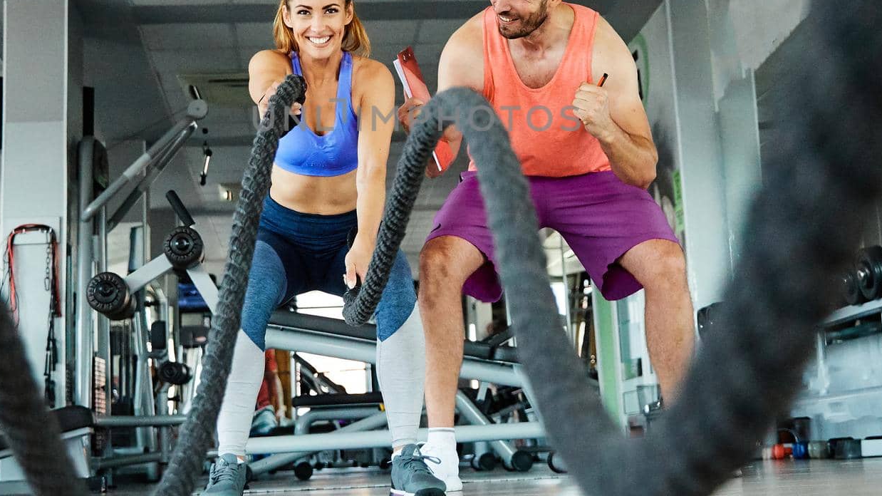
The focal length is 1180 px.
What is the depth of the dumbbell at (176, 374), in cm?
743.8
